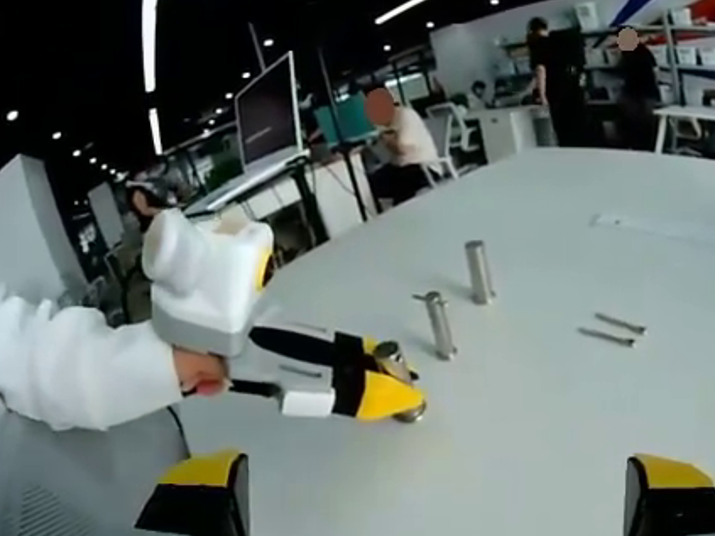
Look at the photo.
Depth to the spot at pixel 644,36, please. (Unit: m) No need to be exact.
2.84m.
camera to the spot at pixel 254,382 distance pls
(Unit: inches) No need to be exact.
8in.
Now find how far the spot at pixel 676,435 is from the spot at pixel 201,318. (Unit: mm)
297mm.
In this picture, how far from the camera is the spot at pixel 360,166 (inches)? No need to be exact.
90in.
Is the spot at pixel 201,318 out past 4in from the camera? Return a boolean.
True
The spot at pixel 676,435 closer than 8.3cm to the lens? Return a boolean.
False
